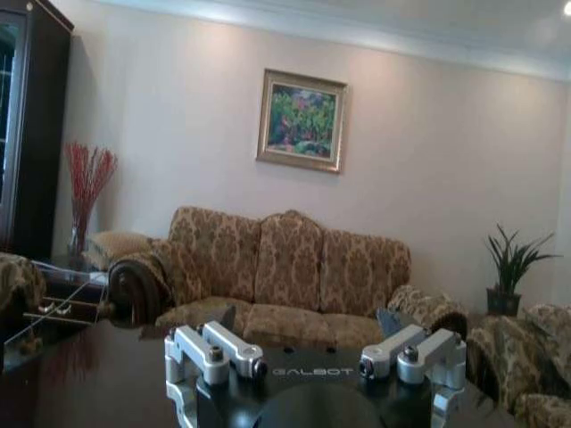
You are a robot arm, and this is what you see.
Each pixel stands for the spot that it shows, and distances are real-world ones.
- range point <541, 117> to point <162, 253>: 12.1ft.
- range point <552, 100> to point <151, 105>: 13.1ft.
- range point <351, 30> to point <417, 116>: 3.0ft.
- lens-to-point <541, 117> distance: 9.6ft.
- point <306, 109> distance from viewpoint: 9.1ft.
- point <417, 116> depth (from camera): 9.4ft.
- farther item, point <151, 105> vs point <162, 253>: Point <151, 105>.
